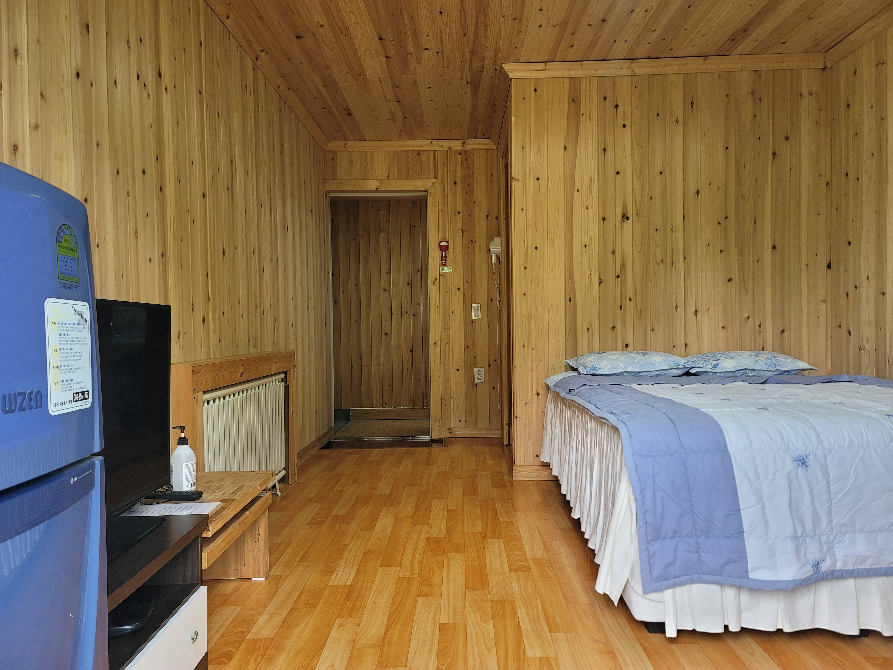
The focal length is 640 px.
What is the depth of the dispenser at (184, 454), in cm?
217.5
